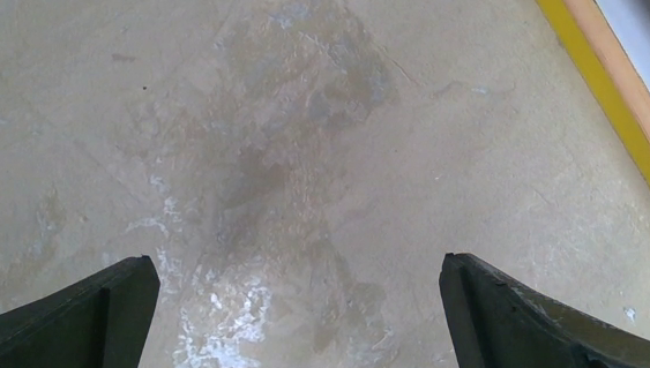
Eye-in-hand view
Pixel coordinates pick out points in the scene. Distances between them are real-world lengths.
What distance separates point (221, 144) from point (535, 143)? Answer in a sentence.
Point (535, 143) lies at a distance from point (221, 144) of about 17.1 centimeters.

Camera distance of point (72, 180)? Answer in a sentence.
From where the picture was taken, point (72, 180) is about 26.1 centimeters away.

Calculate the distance from point (524, 103) to point (72, 180). Answer in a sentence.
The direct distance between point (524, 103) and point (72, 180) works out to 24.7 centimeters.

